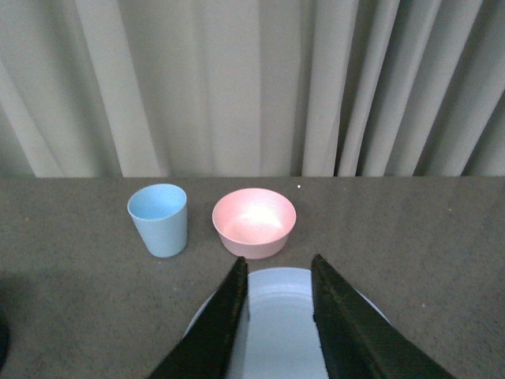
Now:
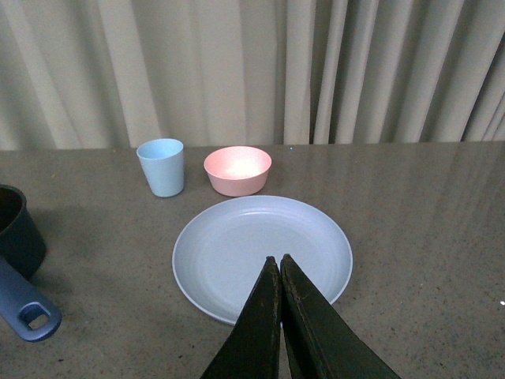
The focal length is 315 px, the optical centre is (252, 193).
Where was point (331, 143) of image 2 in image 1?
[358, 175]
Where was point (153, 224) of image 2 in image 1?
[149, 302]
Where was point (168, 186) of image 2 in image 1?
[168, 246]
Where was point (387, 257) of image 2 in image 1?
[453, 365]
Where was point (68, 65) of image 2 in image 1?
[43, 83]
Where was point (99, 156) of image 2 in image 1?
[84, 189]
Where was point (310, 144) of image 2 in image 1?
[335, 177]
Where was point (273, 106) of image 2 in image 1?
[293, 132]
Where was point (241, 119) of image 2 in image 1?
[256, 148]
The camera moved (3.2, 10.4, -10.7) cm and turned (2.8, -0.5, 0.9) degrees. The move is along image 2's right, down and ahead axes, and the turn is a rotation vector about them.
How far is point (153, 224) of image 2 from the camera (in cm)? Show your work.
In image 1: (149, 302)
Lens distortion: small
With the camera's turn undone = (149, 302) rotated by (-2.8, 0.5, -0.9) degrees = (152, 321)
Disparity in y = 321 − 224 = 97 px
Pixels from centre = 321 − 193 = 128 px
Depth = (focal length × move down − pixels from centre × move ahead) / disparity = (315 × 10.4 − 128 × (-10.7)) / 97 = (3276 − (-1369.6)) / 97 = 4645.6 / 97 = 47.9 cm
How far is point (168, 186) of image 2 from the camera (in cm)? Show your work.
In image 1: (168, 246)
Lens distortion: small
With the camera's turn undone = (168, 246) rotated by (-2.8, 0.5, -0.9) degrees = (171, 263)
Disparity in y = 263 − 186 = 77 px
Pixels from centre = 263 − 193 = 70 px
Depth = (focal length × move down − pixels from centre × move ahead) / disparity = (315 × 10.4 − 70 × (-10.7)) / 77 = (3276 − (-749)) / 77 = 4025 / 77 = 52.3 cm
